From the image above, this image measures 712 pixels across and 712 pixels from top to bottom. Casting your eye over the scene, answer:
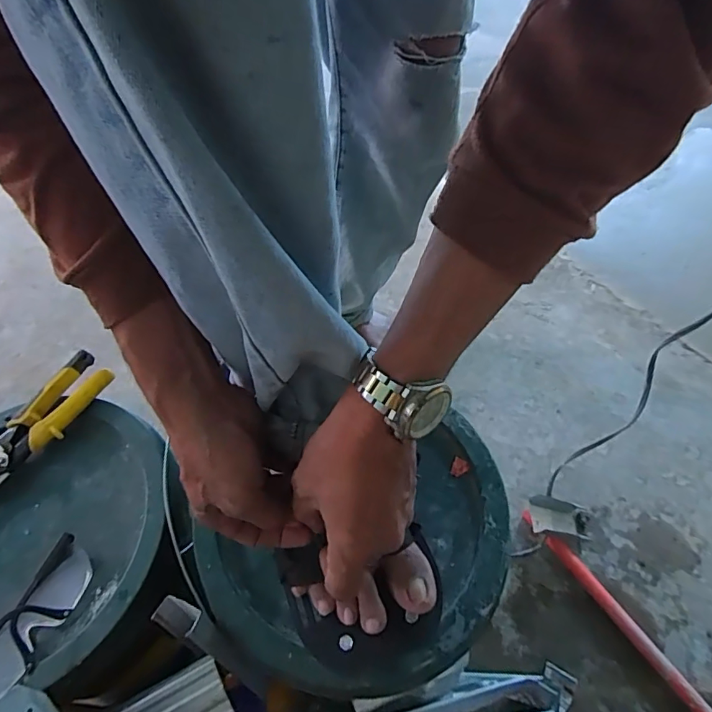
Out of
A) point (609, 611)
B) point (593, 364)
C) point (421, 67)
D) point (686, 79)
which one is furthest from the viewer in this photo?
point (593, 364)

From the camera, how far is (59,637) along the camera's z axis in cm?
43.5

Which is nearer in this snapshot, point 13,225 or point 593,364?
point 593,364

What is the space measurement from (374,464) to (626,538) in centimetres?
65.0

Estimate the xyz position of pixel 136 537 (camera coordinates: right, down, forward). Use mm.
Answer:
(-220, 180, 479)

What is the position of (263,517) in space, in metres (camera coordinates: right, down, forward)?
(-0.069, 0.118, 0.360)

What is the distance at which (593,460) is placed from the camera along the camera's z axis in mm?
853

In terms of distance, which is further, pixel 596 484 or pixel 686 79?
pixel 596 484

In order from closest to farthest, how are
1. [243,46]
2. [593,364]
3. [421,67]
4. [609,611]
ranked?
[243,46], [421,67], [609,611], [593,364]

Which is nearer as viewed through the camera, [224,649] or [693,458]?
[224,649]

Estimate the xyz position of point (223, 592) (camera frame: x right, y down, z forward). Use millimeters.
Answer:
(-123, 216, 448)

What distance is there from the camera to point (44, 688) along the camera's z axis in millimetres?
405

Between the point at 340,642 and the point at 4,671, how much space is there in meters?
0.30

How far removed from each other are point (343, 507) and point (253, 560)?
0.20 m

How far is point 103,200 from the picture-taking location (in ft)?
0.94

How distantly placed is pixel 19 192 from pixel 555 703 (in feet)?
2.62

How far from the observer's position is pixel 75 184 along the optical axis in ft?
0.91

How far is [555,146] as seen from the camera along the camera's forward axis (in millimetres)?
236

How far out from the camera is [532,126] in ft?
0.78

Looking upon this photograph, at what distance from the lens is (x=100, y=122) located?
0.18 meters

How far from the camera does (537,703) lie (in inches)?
26.08

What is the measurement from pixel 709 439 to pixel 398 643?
721 mm

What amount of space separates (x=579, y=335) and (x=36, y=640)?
0.97m
